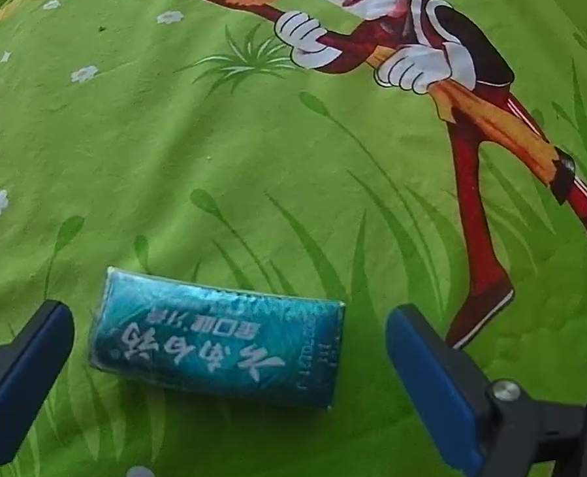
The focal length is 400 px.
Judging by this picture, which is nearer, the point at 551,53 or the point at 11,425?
the point at 11,425

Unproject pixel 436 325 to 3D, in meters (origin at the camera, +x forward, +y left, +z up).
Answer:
(0.136, -0.052, -0.031)

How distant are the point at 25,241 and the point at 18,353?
0.073 metres

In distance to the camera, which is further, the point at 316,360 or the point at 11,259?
the point at 11,259

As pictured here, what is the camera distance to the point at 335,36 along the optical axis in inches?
6.75

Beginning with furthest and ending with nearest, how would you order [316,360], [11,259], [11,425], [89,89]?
[89,89]
[11,259]
[316,360]
[11,425]

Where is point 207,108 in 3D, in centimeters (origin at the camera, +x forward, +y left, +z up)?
(15.4, 3.4, 5.2)

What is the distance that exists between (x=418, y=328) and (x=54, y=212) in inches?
5.34

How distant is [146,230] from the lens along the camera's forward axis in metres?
0.138

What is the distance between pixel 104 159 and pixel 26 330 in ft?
0.271

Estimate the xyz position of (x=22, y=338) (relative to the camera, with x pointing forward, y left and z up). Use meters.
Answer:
(0.082, 0.066, -0.027)

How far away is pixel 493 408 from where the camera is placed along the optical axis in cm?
7.3

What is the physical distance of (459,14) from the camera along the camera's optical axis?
7.28 inches

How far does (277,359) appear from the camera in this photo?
10.3 centimetres

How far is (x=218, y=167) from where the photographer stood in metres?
0.147

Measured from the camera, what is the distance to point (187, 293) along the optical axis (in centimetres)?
10.8

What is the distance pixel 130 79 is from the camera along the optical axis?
15.7 cm

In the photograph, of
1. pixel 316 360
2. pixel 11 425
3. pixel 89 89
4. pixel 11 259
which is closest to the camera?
pixel 11 425

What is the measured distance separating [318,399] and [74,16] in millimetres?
213

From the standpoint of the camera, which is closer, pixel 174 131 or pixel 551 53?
pixel 174 131

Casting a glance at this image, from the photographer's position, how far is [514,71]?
17.5 centimetres

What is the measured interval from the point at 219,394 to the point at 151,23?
0.553 feet

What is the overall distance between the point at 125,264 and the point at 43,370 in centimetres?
5.5
